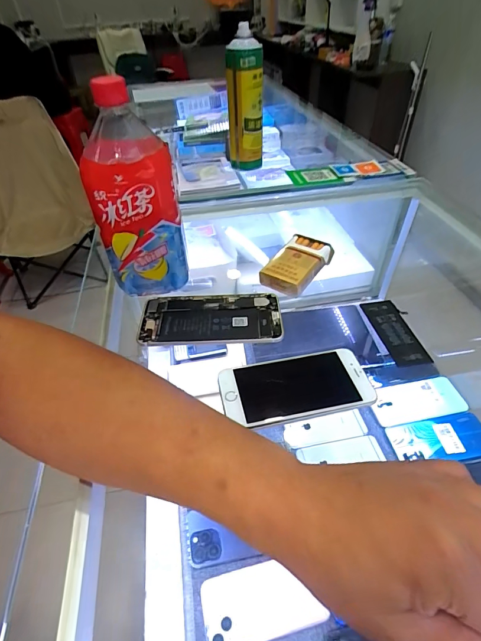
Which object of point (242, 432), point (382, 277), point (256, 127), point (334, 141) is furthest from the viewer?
point (334, 141)

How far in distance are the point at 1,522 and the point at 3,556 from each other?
0.315 feet

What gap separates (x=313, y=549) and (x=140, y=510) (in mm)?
1106

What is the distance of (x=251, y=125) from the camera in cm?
67.3

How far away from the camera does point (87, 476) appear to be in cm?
25.5

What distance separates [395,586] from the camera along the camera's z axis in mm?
170

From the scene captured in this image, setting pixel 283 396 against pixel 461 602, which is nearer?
pixel 461 602

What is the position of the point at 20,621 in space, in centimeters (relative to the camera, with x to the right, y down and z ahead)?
(-59.7, 81.8, 96.4)

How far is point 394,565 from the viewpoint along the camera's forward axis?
17.1 cm

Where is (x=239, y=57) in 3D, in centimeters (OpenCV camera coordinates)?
(-0.2, -44.8, 60.5)

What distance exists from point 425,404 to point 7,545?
124.8 cm

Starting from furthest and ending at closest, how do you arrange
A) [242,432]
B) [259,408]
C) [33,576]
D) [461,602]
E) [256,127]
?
[33,576] → [256,127] → [259,408] → [242,432] → [461,602]

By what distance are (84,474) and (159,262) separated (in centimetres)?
23.2

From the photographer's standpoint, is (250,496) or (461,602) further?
(250,496)

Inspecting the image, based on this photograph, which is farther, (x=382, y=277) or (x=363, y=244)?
(x=363, y=244)

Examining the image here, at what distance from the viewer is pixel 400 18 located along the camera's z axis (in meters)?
1.98

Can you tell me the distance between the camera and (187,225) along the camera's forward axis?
90.0 centimetres

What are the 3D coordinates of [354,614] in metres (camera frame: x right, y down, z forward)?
(0.057, 0.147, 0.177)

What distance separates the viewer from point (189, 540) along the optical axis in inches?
18.84

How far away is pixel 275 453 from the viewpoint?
236 millimetres

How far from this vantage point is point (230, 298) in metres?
0.42

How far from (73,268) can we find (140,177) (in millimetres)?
1896

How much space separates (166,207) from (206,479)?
26.7 centimetres
